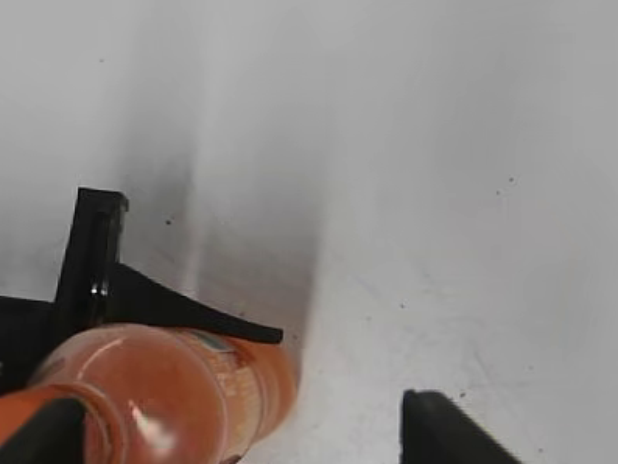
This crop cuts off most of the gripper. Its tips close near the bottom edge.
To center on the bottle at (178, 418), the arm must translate left.
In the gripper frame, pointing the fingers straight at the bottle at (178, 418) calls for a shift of 1.5 cm left and 3.4 cm down.
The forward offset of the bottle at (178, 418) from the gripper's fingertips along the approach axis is 6.2 cm.
